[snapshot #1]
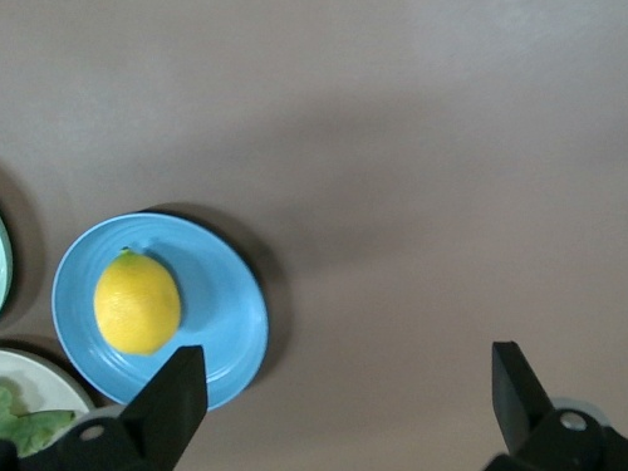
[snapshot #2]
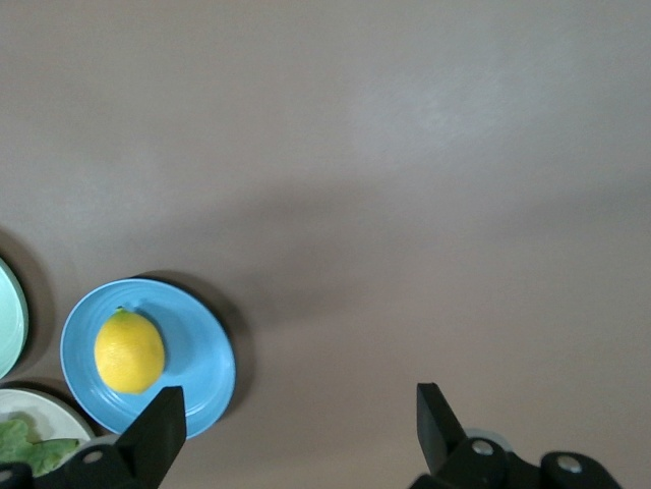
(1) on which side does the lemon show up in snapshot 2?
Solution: left
